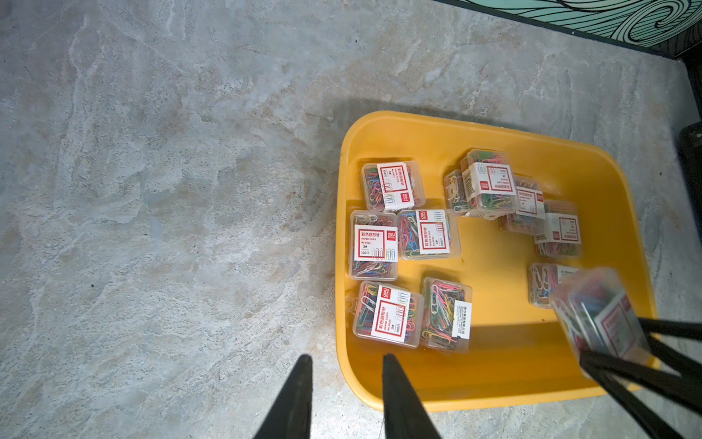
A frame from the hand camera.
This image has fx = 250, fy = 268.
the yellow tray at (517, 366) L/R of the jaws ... right
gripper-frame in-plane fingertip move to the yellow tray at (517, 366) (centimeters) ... 18.6 to the right / 16.2 down
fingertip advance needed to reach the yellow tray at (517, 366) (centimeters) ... 11.0
